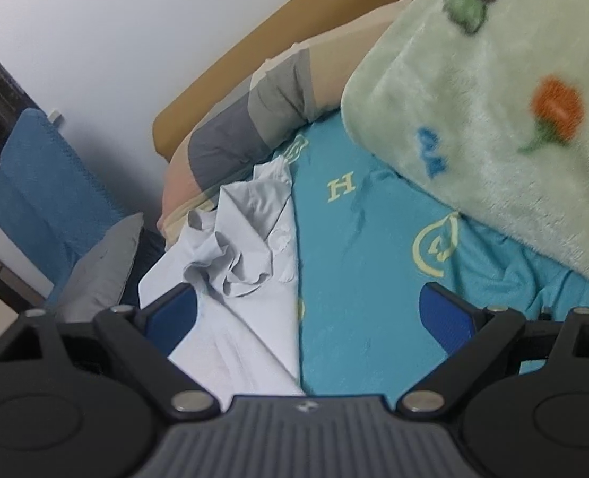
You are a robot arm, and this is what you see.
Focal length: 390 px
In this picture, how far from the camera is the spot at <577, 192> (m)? 0.202 m
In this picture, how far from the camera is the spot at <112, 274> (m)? 0.958 m
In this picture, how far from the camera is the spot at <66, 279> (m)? 1.359 m
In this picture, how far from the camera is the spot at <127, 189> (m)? 1.319 m
